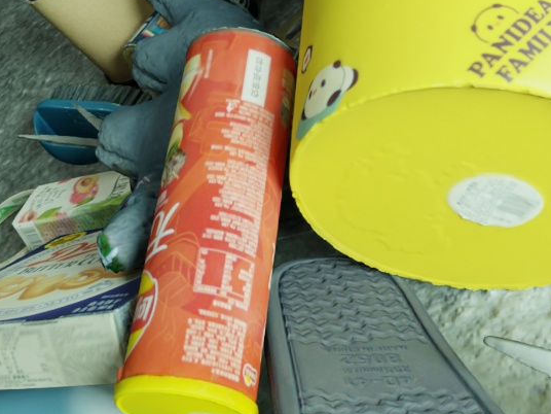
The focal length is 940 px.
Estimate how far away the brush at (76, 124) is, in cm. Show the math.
Edges: (44, 99), (151, 99)
Real size parallel to the image plane ≈ 9.4 cm
Size in pixels = 151 - 44 = 107 px
Depth = focal length · real size / size in pixels = 940 · 9.4 / 107 = 82.6 cm
